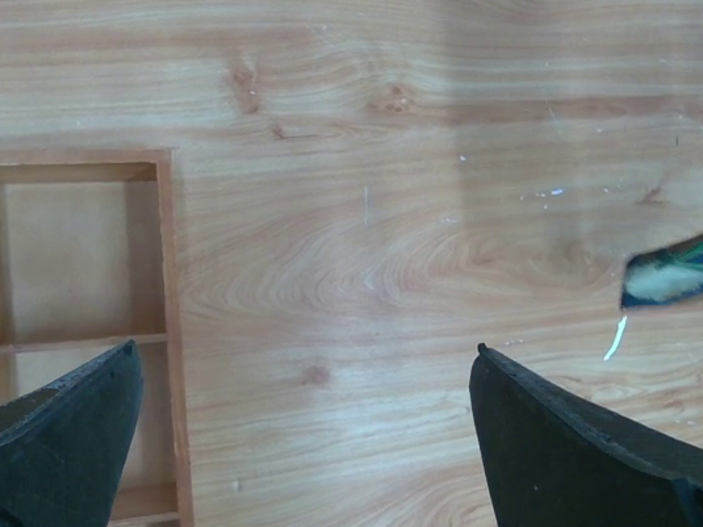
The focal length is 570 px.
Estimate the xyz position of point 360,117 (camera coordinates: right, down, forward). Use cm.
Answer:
(0.5, -8.7, 34.4)

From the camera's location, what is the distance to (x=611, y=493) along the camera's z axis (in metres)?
0.082

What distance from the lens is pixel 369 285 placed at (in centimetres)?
34.0

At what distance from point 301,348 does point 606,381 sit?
21.1 centimetres

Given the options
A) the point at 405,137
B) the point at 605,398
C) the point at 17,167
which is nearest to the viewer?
the point at 17,167

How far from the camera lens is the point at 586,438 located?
90 millimetres

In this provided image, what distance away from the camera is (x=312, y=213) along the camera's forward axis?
332 millimetres

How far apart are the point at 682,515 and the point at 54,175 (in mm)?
295

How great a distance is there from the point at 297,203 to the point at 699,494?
28.0 cm

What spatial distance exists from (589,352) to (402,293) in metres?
0.139

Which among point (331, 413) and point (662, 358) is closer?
point (331, 413)

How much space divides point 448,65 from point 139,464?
29.7 centimetres

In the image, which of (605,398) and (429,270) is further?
(605,398)

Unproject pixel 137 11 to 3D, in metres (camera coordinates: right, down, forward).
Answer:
(-0.118, -0.138, 0.307)

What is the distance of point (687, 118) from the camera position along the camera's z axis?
16.50 inches

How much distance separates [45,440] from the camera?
88mm

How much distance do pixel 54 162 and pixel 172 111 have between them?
0.242ft

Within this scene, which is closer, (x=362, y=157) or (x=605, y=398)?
(x=362, y=157)

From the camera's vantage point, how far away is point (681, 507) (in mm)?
68

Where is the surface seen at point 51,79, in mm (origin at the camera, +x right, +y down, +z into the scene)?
(-158, -97, 292)

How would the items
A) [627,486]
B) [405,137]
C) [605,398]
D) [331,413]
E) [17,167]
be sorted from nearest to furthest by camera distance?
[627,486] → [17,167] → [331,413] → [405,137] → [605,398]

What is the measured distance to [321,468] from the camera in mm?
326

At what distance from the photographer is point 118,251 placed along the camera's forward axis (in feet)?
0.972
